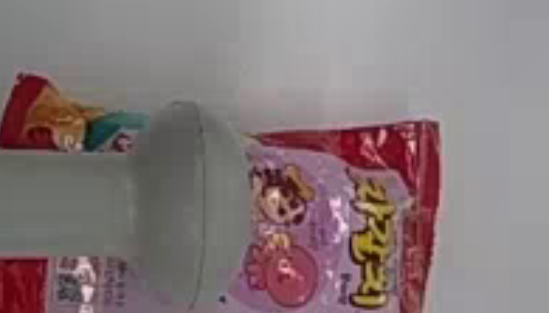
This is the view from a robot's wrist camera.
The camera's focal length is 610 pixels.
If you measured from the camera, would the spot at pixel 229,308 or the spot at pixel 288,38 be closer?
spot at pixel 229,308
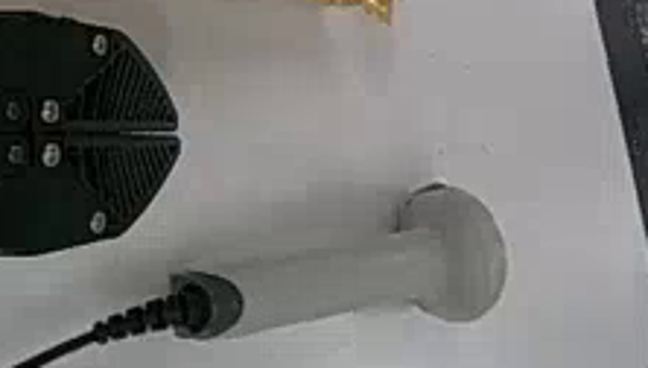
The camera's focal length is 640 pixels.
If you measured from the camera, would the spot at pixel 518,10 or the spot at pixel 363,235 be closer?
spot at pixel 363,235
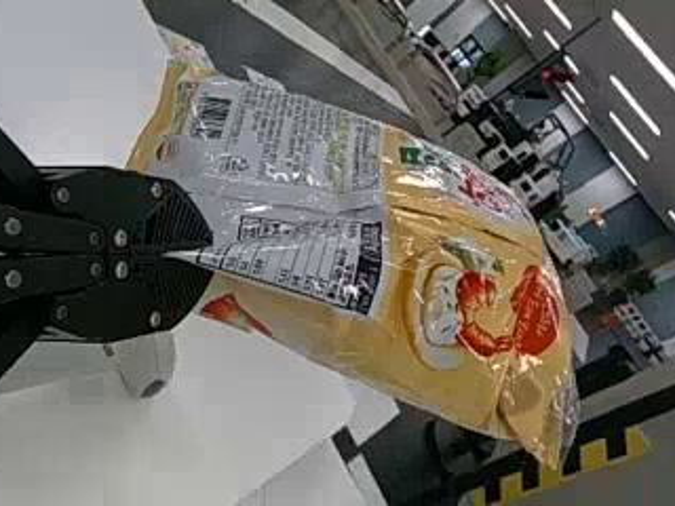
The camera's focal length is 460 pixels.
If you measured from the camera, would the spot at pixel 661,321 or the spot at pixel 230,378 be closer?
spot at pixel 230,378
